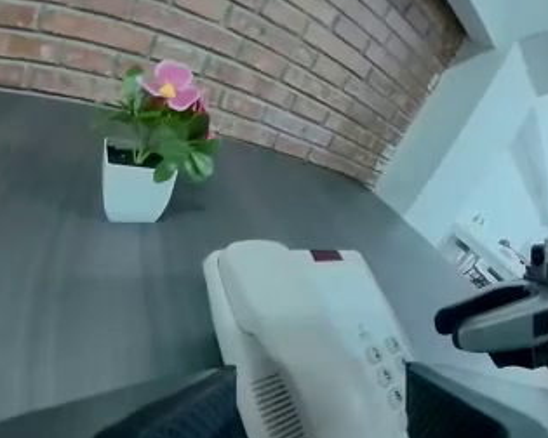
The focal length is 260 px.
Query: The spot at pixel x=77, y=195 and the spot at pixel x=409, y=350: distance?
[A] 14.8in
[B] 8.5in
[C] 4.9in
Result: [A]
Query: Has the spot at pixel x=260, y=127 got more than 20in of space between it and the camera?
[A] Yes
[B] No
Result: [A]
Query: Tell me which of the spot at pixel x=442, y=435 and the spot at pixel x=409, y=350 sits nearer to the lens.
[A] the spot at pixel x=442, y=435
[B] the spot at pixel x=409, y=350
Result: [A]
